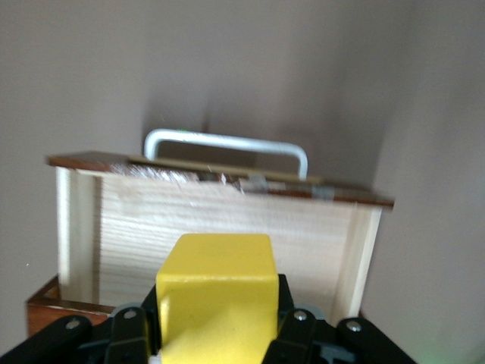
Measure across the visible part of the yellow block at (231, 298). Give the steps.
True size ≈ 4.7 cm
Edges: (157, 298), (278, 298)
Size in the image = 278 − 157 = 121 px
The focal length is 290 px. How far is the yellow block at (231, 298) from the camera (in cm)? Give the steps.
Depth = focal length × true size / size in the image = 290 × 4.7 / 121 = 11.3 cm
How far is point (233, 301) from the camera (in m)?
0.11
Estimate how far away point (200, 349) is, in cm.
11.6
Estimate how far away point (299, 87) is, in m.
0.42
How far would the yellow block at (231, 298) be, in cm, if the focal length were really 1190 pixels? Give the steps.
Depth = focal length × true size / size in the image = 1190 × 4.7 / 121 = 46.2 cm
